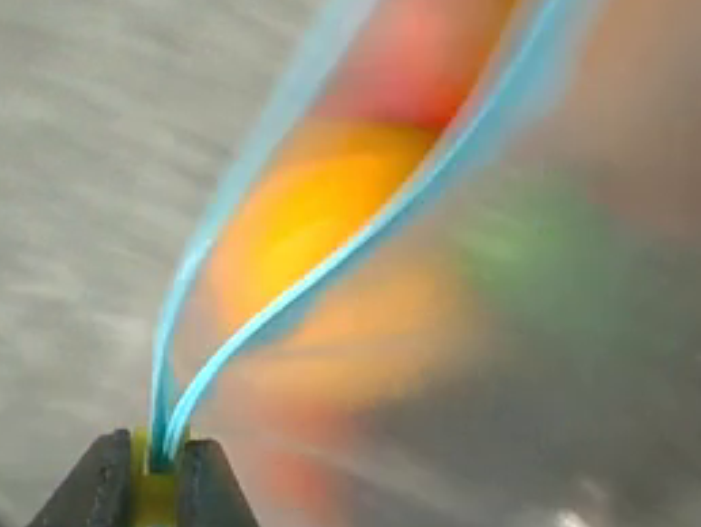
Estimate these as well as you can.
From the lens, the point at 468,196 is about 40 centimetres away.
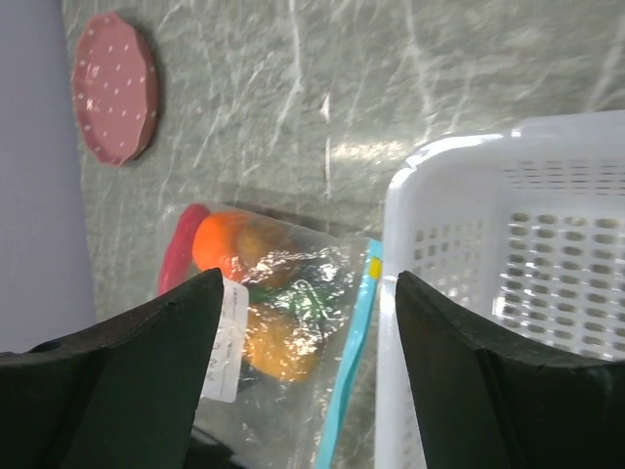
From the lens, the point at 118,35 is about 50 centimetres away.
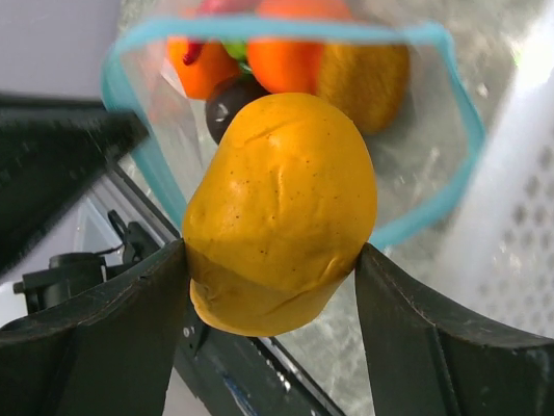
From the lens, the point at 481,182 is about 13 centimetres away.
